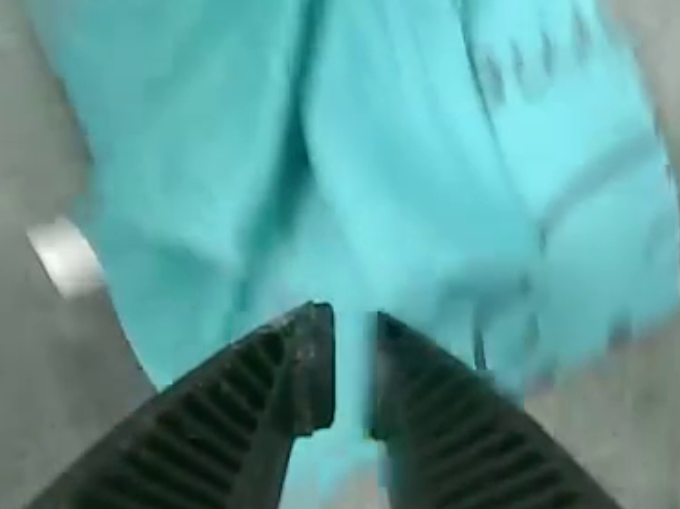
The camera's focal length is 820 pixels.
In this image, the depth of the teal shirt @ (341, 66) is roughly 202 millimetres.
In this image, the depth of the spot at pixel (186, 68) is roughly 205 millimetres.
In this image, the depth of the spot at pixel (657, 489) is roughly 250 millimetres.
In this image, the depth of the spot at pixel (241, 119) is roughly 202 millimetres.
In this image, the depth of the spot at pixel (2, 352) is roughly 231 millimetres.
